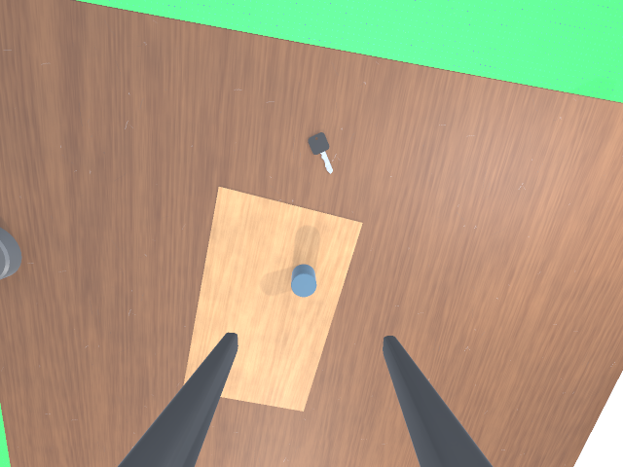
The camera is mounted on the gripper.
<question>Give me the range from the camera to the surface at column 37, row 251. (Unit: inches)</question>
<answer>~16.7 inches</answer>
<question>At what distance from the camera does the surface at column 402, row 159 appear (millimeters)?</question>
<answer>~412 millimeters</answer>
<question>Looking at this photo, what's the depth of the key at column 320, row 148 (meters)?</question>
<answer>~0.401 meters</answer>
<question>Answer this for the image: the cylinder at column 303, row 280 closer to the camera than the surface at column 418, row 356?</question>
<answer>yes</answer>
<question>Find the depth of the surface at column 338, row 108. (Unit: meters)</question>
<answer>~0.390 meters</answer>
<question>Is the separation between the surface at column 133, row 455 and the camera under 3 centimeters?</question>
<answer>no</answer>
